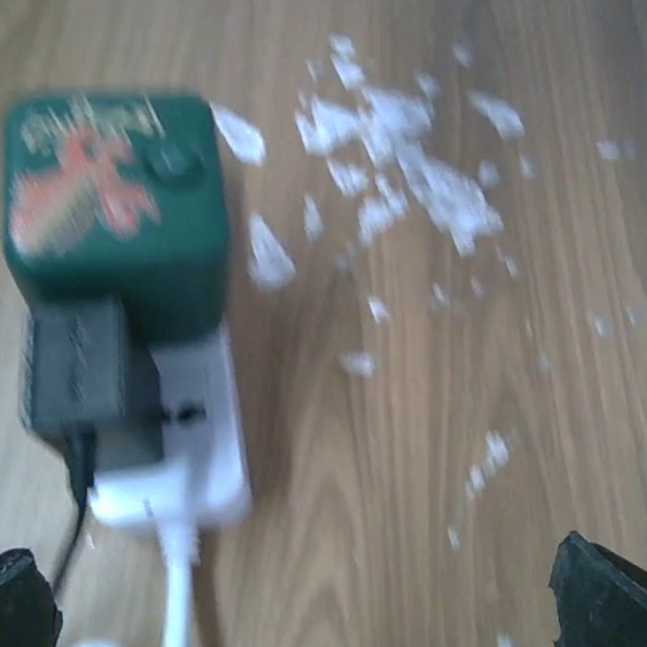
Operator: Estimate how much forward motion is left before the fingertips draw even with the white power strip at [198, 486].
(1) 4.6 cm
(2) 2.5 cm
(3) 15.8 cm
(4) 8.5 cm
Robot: 4
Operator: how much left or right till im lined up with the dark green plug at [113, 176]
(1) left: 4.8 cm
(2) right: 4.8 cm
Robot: 1
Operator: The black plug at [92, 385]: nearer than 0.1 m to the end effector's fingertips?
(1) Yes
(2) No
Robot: 1
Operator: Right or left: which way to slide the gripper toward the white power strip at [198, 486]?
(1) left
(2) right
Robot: 1
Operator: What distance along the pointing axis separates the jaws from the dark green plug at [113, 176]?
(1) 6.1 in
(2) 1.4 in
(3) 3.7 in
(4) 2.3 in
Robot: 3
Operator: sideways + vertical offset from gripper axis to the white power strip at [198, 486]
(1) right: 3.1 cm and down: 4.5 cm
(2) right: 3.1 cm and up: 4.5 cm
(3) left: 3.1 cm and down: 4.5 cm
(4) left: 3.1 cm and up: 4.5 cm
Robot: 3
